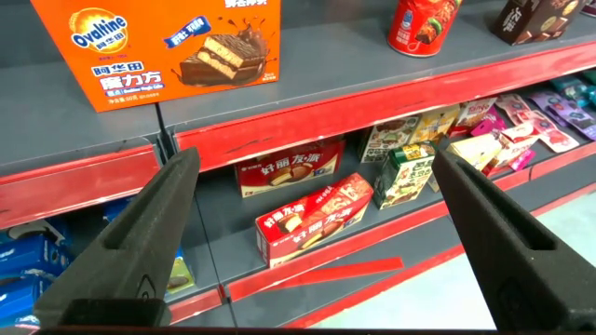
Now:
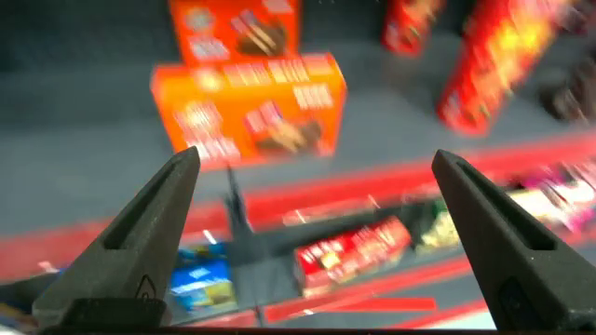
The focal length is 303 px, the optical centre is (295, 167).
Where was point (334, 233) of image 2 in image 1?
[295, 197]
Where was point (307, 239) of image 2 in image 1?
[268, 206]
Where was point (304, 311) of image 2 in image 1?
[271, 283]
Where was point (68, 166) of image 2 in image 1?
out of view
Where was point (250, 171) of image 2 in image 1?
[181, 105]
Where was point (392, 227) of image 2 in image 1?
[355, 183]
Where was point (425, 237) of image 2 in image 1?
[388, 192]
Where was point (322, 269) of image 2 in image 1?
[286, 234]
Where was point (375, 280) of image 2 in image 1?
[341, 240]
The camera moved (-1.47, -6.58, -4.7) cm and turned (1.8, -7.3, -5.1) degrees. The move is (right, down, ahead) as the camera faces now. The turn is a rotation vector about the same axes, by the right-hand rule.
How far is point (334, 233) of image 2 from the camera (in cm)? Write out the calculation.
Match in image 1: (295, 197)
Lens distortion: small
Corrected for the turn = (295, 197) rotated by (-1.8, 7.3, 5.1) degrees = (331, 209)
Parallax in y = 209 - 233 = -24 px
Pixels from centre = 209 - 167 = 42 px
Depth = (focal length * move down - pixels from centre * move ahead) / parallax = (303 * (-6.58) - 42 * (-4.7)) / (-24) = (-1993.74 - (-197.4)) / (-24) = -1796.34 / (-24) = 74.8 cm
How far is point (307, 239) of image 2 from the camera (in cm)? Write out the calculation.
Match in image 1: (268, 206)
Lens distortion: small
Corrected for the turn = (268, 206) rotated by (-1.8, 7.3, 5.1) degrees = (303, 215)
Parallax in y = 215 - 239 = -24 px
Pixels from centre = 215 - 167 = 48 px
Depth = (focal length * move down - pixels from centre * move ahead) / parallax = (303 * (-6.58) - 48 * (-4.7)) / (-24) = (-1993.74 - (-225.6)) / (-24) = -1768.14 / (-24) = 73.7 cm
